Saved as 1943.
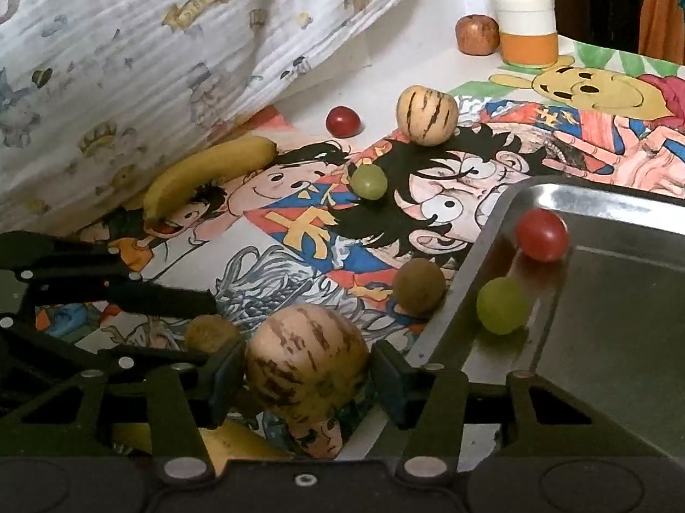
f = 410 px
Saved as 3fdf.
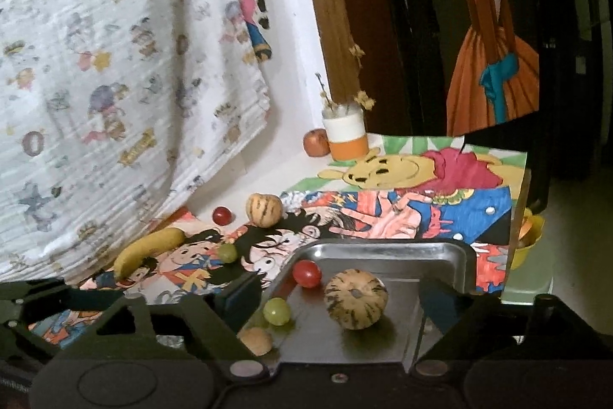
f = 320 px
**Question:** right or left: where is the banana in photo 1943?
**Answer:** left

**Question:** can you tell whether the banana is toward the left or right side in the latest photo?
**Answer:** left

